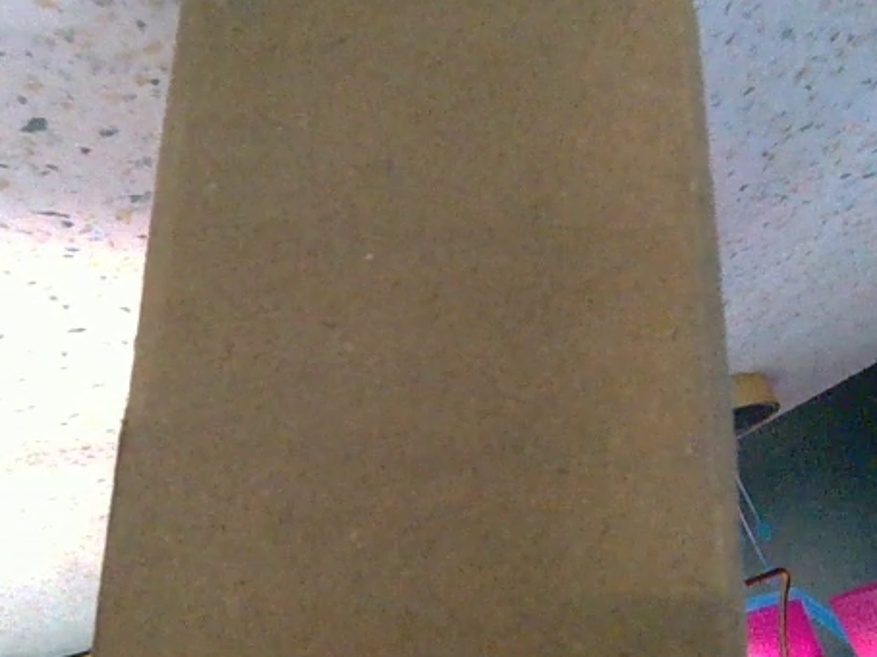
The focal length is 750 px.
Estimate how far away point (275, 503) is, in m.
0.064
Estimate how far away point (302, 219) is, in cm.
6.9
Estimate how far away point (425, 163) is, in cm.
7.0
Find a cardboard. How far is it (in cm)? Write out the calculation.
Pixel: (414, 416)
Edge pixels: (128, 402), (727, 402)
Span in the image = 727 - 128 = 599 px
True span ~ 5.2 cm
Depth = focal length * true span / span in the image = 750 * 5.2 / 599 = 6.5 cm
